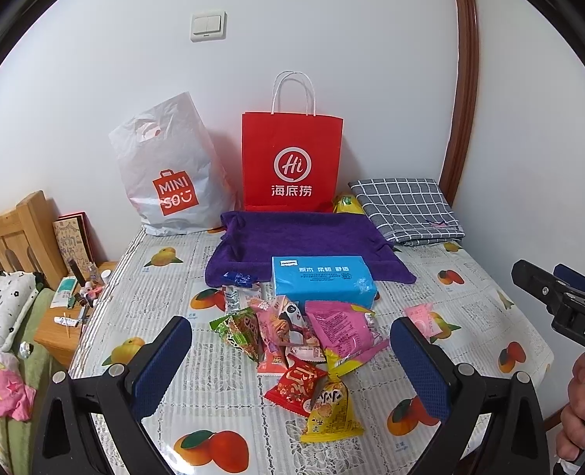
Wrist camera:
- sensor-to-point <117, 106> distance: 0.445 meters
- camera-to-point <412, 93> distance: 0.564 meters
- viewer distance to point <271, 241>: 0.521 meters
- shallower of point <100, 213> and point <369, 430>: point <369, 430>
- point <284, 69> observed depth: 0.495 meters
